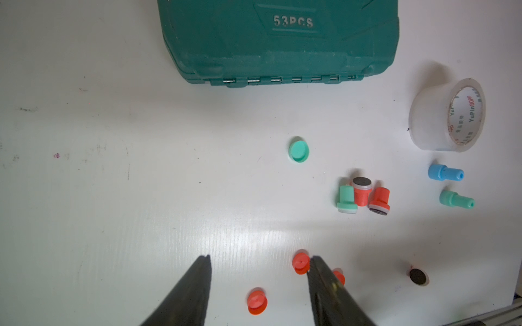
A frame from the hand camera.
If I nudge the green cap seen at (298,151) away from the tape roll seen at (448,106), which way does it travel in the photo, left or right?

Left

Which would be the incorrect pick if the instruction was 'take the one on the right in this view', the tape roll or the green cap seen at (298,151)?

The green cap

